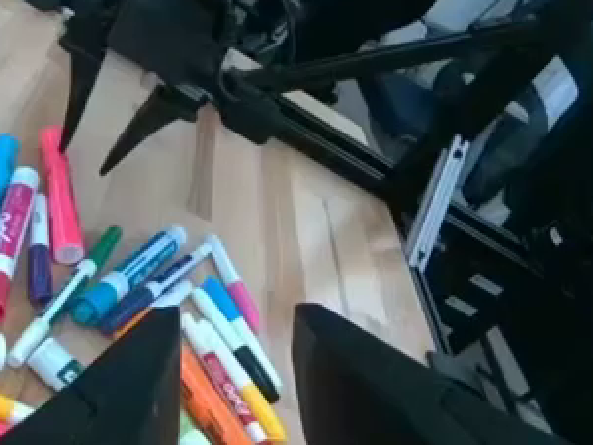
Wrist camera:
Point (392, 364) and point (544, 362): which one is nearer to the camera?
Point (392, 364)
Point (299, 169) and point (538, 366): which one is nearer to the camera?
Point (299, 169)
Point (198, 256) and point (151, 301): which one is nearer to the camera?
Point (151, 301)
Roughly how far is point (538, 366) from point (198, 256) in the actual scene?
Approx. 264.8 cm
